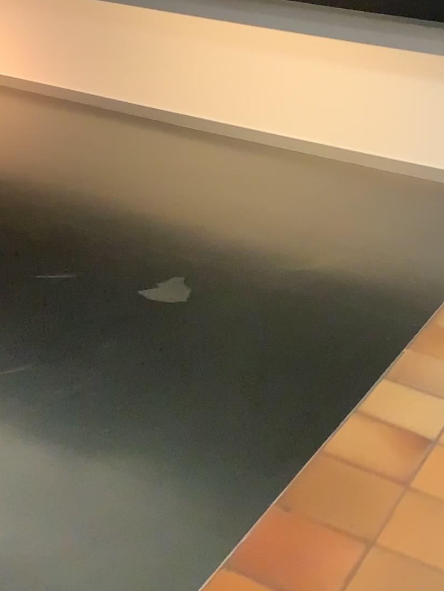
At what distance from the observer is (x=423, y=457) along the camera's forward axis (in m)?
2.34

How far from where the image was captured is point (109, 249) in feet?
11.6

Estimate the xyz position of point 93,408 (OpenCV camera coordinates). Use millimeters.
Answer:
(-355, 311, 2459)

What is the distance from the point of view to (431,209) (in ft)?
14.2

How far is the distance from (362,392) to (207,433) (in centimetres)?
53

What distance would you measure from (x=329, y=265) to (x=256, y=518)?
1.65m

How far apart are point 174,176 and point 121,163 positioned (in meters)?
0.33

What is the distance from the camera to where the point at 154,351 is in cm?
278

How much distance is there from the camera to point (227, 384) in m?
2.63

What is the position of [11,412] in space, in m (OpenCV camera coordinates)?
(-0.56, 0.31, 2.41)

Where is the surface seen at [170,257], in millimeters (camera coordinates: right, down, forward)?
(-206, -154, 3512)

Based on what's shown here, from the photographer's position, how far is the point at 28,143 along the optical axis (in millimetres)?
4888

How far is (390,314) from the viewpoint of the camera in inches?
124

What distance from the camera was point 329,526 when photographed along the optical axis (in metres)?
2.06

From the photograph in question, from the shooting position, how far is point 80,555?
1929 millimetres
